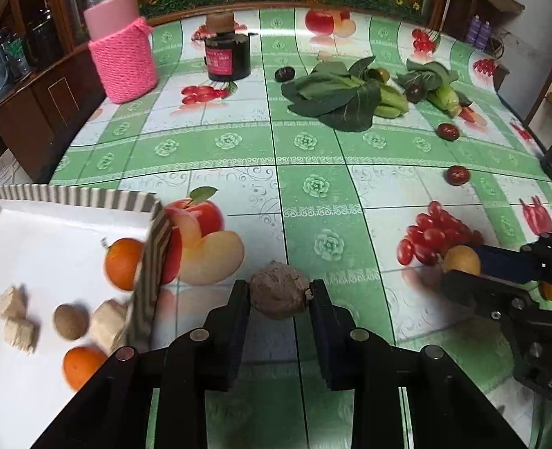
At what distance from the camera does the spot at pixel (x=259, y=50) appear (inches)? ~13.1 inches
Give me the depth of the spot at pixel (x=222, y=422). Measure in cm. ~10.0 centimeters
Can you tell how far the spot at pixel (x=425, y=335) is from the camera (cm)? ~12.5 centimeters
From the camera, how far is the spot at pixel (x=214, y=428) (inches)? ~3.9 inches
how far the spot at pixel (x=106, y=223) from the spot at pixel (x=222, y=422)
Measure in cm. ~14.3 centimeters
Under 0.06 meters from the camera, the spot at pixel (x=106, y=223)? No
